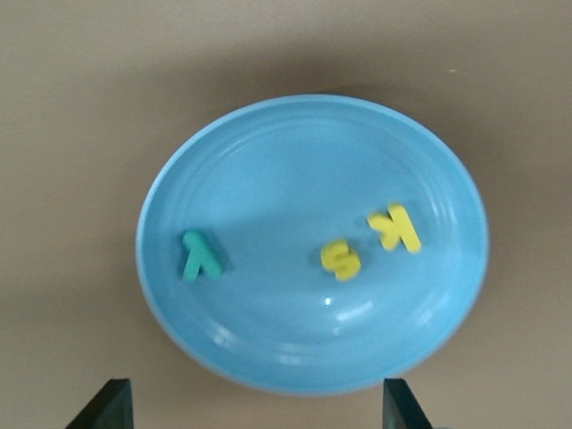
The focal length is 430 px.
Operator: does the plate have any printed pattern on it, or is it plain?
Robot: It's plain, with no printed pattern, just some shiny reflections.
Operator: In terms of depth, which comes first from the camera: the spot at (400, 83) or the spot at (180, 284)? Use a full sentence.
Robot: Comparing how far the spot at (400, 83) and the spot at (180, 284) are from the camera, the nearer is the spot at (400, 83).
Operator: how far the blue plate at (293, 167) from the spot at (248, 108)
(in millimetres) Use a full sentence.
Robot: As the crow flies, the blue plate at (293, 167) to the spot at (248, 108) is 49 mm.
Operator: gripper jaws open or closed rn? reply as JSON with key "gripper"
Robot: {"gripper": "open"}
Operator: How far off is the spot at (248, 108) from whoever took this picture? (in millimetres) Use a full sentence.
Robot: In this image, the depth of the spot at (248, 108) is roughly 200 mm.
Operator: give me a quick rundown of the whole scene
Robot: A round blue plate sits on a plain tan surface, seen from above. On it are three small letter- or number-shaped pieces, a teal one on the left and two yellow ones to the right. Two dark gripper fingertips show at the bottom edge.
